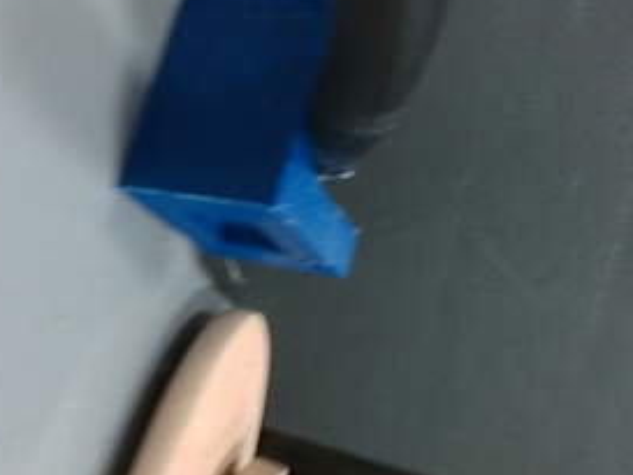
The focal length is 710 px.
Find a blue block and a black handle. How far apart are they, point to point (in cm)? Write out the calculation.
Blue block: at (239, 133), depth ≈ 14.3 cm
Black handle: at (379, 63), depth ≈ 10.0 cm
Difference across the image ≈ 2.2 cm
Depth difference = 14.3 - 10.0 = 4.3 cm
Straight-line distance = √(difference across the image² + depth difference²) = √(2.2² + 4.3²) = 4.8 cm
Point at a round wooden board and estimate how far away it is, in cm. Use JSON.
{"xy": [205, 434], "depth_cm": 20.1}
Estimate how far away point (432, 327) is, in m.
0.414
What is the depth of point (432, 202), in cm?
39.8
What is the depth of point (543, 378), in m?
0.404
